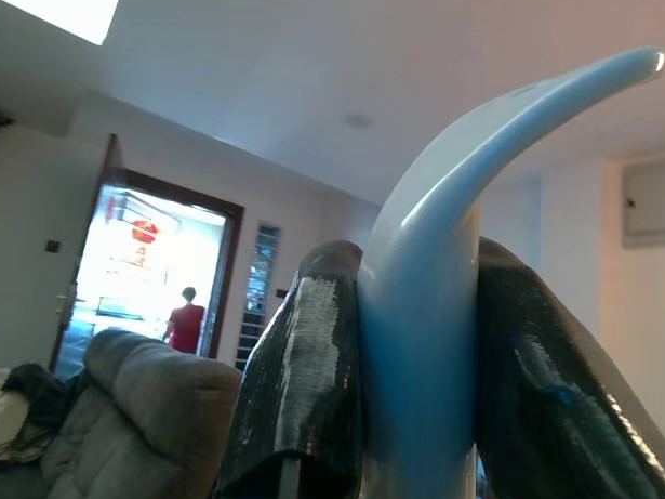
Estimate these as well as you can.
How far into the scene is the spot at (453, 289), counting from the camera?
Looking through the camera, the spot at (453, 289) is about 6.6 cm away.
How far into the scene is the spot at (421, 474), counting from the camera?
Looking through the camera, the spot at (421, 474) is about 7.1 cm away.
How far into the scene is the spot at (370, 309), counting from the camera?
Looking through the camera, the spot at (370, 309) is about 7.0 cm away.
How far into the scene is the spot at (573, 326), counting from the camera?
Looking through the camera, the spot at (573, 326) is about 6.2 cm away.
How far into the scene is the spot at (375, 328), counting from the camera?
Looking through the camera, the spot at (375, 328) is about 6.9 cm away.
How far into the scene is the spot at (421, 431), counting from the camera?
Looking through the camera, the spot at (421, 431) is about 7.0 cm away.
